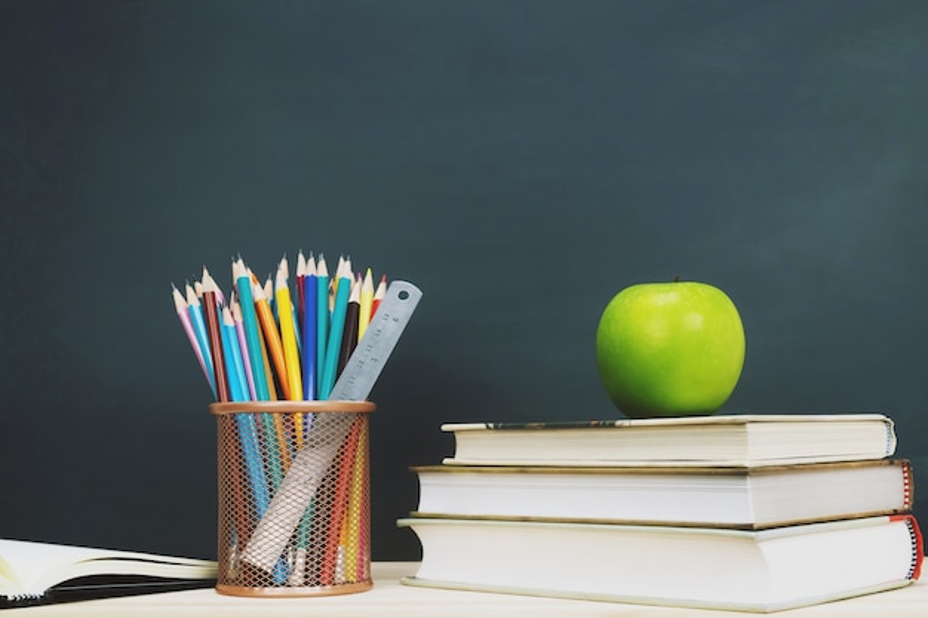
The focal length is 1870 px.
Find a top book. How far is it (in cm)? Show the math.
Location: (673, 440)
Endpoints: (455, 445), (891, 436)
Span in pixels = √((891 − 455)² + (445 − 436)²) = 436 px
Actual span ≈ 21.4 cm
Distance from the camera = focal length × actual span ÷ span in pixels = 1870 × 21.4 ÷ 436 = 91.8 cm
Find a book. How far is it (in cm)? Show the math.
Location: (669, 559)
Endpoints: (424, 559), (918, 563)
Span in pixels = √((918 − 424)² + (563 − 559)²) = 494 px
Actual span ≈ 23.9 cm
Distance from the camera = focal length × actual span ÷ span in pixels = 1870 × 23.9 ÷ 494 = 90.5 cm
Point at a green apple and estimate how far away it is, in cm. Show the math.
Location: (670, 349)
Endpoints: (596, 360), (743, 338)
Span in pixels = √((743 − 596)² + (360 − 338)²) = 149 px
Actual span ≈ 7.7 cm
Distance from the camera = focal length × actual span ÷ span in pixels = 1870 × 7.7 ÷ 149 = 96.6 cm
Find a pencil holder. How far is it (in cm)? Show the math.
Location: (294, 498)
Endpoints: (292, 402), (294, 595)
Span in pixels = √((294 − 292)² + (595 − 402)²) = 193 px
Actual span ≈ 9.8 cm
Distance from the camera = focal length × actual span ÷ span in pixels = 1870 × 9.8 ÷ 193 = 95.0 cm
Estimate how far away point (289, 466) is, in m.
0.952
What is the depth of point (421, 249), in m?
1.142
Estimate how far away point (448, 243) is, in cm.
114.2
